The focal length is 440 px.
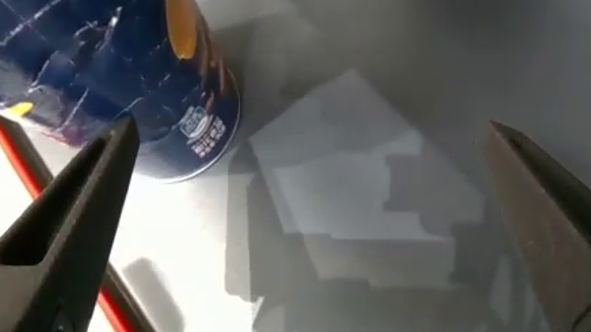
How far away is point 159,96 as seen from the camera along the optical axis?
131 mm

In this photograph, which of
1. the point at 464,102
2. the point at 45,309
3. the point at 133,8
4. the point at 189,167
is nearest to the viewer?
the point at 45,309

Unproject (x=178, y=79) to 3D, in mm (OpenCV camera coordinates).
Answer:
(-36, -27, 135)

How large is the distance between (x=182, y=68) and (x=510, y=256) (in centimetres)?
15.6

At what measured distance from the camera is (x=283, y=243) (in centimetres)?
19.6

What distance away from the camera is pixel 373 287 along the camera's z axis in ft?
0.624

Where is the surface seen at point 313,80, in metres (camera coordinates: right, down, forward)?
(0.009, -0.043, 0.218)

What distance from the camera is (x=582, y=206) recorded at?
0.093 m

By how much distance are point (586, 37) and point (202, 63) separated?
0.192m

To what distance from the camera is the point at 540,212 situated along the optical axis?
98 mm

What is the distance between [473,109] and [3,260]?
7.76 inches

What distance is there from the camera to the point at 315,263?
0.193 metres

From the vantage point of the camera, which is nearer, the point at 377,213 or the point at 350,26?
the point at 377,213

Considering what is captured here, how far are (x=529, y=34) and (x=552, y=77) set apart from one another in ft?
0.083

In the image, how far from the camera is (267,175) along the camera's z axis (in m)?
0.204

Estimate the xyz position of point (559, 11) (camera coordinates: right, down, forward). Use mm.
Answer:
(134, -79, 225)

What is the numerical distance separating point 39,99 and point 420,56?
0.577ft

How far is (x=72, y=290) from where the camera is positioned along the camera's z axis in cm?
8.2

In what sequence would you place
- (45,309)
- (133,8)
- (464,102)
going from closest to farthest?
(45,309)
(133,8)
(464,102)

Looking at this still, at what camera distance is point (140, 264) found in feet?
0.642

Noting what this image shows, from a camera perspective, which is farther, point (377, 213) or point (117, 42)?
point (377, 213)

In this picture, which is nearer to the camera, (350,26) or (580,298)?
(580,298)

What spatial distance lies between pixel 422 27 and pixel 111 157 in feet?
0.578
